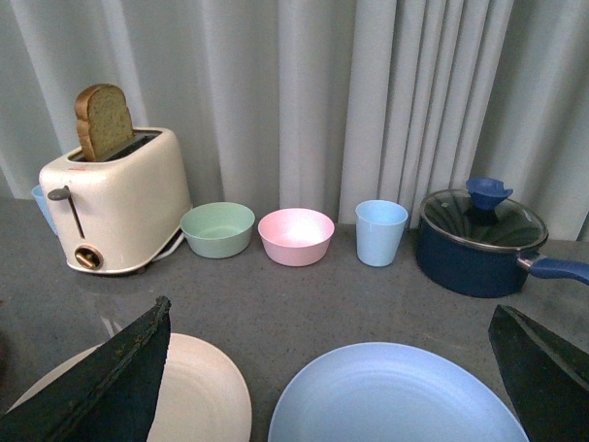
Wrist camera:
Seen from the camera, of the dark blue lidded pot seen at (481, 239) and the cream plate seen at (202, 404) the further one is the dark blue lidded pot.
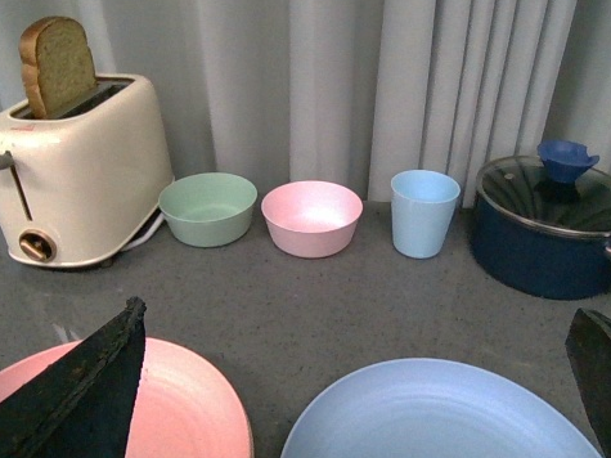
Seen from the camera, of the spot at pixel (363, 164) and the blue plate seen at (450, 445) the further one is the spot at pixel (363, 164).
